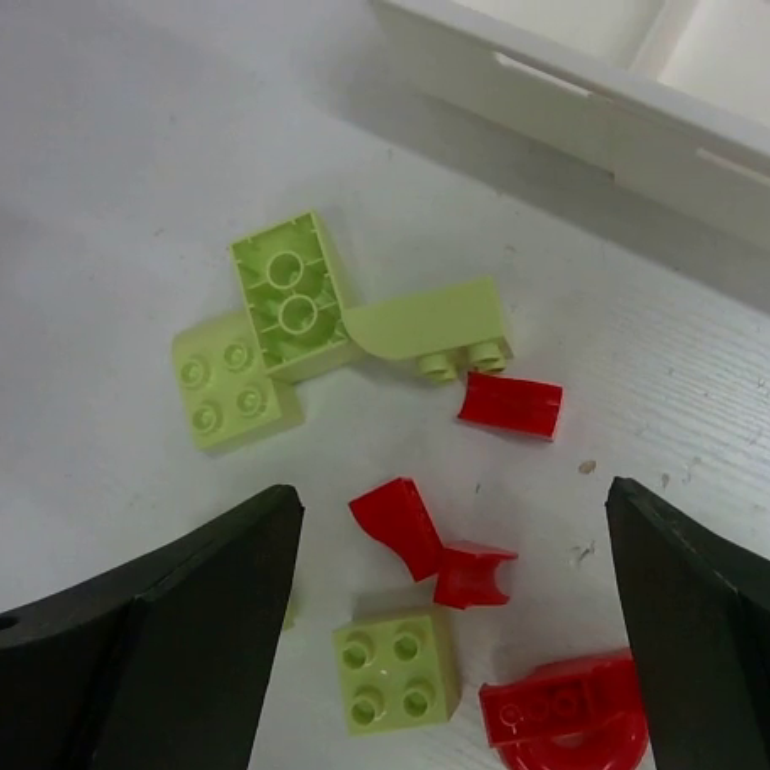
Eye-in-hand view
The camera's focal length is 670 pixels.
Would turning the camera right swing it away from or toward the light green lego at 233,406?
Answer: Away from
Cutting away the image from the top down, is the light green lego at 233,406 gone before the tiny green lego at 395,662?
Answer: Yes
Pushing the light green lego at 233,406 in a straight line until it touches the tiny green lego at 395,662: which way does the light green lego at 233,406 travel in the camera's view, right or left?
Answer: Right
